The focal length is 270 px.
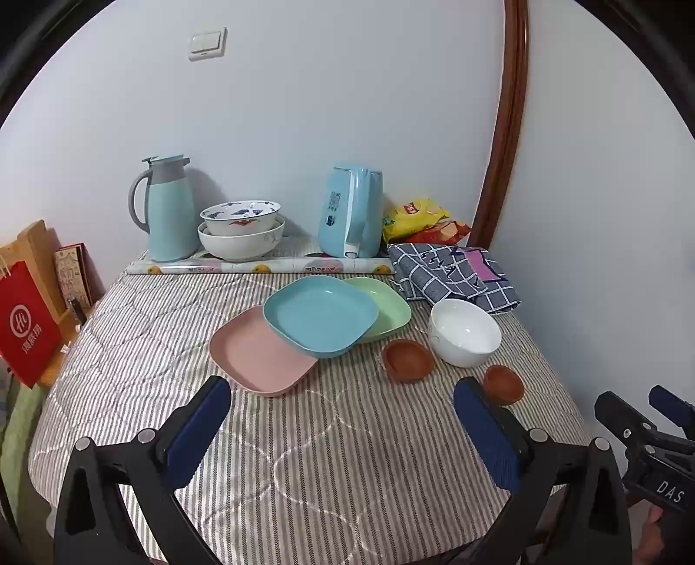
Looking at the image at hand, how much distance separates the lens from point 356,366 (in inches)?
14.26

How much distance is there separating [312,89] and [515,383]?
0.707 metres

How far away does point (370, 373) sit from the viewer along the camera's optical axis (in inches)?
13.97

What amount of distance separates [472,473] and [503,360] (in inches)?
8.71

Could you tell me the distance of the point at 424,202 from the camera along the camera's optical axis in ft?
2.035

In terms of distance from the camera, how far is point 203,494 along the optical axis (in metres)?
0.191

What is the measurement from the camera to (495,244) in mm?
705

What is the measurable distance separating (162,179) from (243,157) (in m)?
0.204

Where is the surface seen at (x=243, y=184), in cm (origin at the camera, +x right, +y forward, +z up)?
(-24.4, 57.6, 28.7)

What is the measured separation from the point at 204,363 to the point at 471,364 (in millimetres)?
374

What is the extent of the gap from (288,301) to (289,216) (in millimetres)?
344

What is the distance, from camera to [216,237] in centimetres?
45.1

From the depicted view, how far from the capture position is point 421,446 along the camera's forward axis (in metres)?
0.271

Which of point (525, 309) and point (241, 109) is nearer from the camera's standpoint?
point (241, 109)

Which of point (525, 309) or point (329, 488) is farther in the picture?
point (525, 309)

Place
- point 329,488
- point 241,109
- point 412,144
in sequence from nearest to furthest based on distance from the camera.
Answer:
point 329,488
point 241,109
point 412,144

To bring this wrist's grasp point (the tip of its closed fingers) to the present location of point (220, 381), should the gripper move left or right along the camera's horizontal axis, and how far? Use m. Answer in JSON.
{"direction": "left", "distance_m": 0.049}

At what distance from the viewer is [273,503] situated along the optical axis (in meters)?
0.202

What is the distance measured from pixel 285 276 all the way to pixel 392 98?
504mm

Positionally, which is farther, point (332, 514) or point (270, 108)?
point (270, 108)

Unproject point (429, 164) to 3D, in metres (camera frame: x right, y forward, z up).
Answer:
(0.232, 0.621, 0.370)

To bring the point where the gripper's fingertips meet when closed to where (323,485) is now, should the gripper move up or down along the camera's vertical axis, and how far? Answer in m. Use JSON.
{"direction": "down", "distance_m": 0.152}

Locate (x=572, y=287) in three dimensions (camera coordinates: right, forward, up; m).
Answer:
(0.517, 0.436, 0.032)

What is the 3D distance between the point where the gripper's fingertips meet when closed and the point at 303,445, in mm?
183

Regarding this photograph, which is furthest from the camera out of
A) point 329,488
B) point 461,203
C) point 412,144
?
point 461,203

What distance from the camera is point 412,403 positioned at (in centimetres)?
31.7

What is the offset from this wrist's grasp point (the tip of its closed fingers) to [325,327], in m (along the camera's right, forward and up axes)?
(-0.024, 0.232, 0.000)
